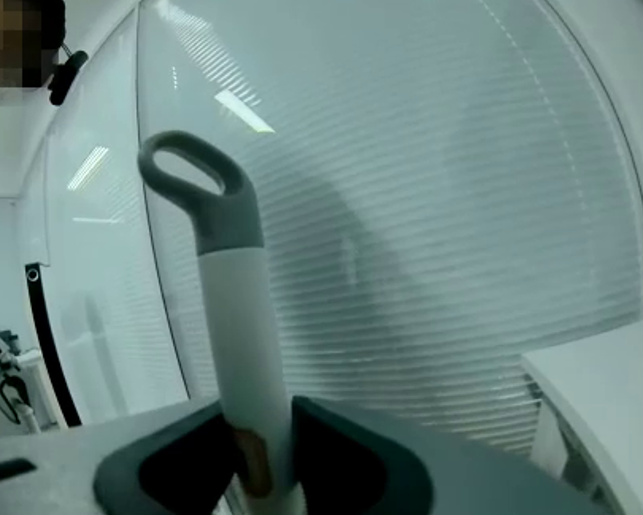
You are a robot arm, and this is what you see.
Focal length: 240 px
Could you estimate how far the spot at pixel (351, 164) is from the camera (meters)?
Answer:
0.43 meters.
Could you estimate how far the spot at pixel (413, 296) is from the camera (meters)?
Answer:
0.41 meters.
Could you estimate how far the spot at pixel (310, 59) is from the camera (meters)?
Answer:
0.44 meters.
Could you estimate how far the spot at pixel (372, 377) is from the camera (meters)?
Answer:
0.43 meters.
